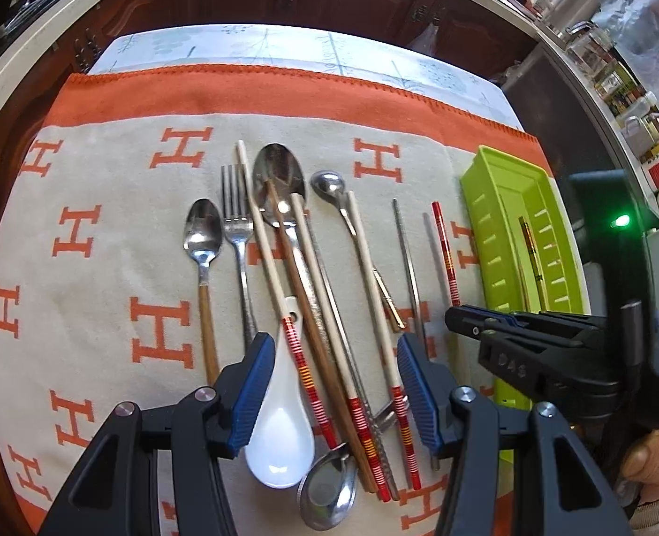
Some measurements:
The range from the camera to the surface at (154,333) is 15.6 cm.
The depth of the surface at (177,357) is 15.6 cm.
In terms of distance to the camera, between the surface at (219,317) and the surface at (485,116) the larger belongs to the surface at (485,116).
The direct distance between the surface at (485,116) and the surface at (238,463) works out to 46.6 cm.
The distance from the camera to the surface at (238,463) is 14.4 cm.
Measured from the camera, the surface at (340,315) is 18.9 cm away.
